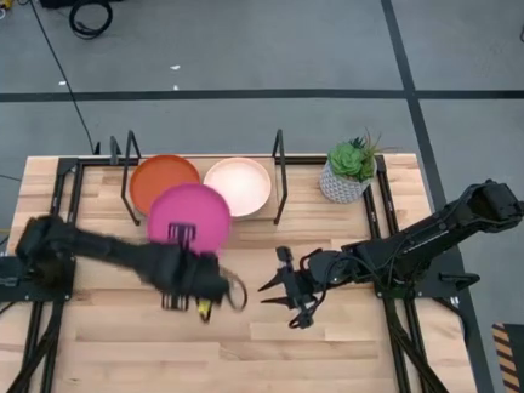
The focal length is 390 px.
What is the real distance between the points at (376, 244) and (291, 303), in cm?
21.8
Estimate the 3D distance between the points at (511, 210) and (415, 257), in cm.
23.6
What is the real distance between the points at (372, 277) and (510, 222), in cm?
25.1
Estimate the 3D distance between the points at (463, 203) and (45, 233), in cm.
75.2
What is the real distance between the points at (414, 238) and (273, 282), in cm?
30.1
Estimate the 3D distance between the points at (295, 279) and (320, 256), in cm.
7.2
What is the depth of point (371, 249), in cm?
77.6
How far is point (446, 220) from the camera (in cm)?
70.0
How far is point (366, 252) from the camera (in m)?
0.780
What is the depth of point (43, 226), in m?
0.689
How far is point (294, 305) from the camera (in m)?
0.841
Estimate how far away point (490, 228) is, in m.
0.690
